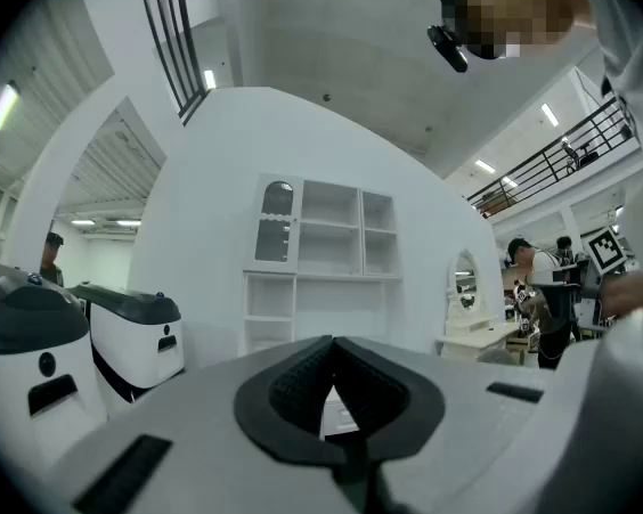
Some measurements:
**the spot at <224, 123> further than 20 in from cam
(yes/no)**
Yes.

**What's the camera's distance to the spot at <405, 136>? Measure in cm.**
422.8

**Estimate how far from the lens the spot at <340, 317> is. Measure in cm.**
120.9

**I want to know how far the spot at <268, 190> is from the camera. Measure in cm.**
104.6

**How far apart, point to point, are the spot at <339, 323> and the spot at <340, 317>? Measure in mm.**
42

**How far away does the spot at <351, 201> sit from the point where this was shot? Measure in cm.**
125.9

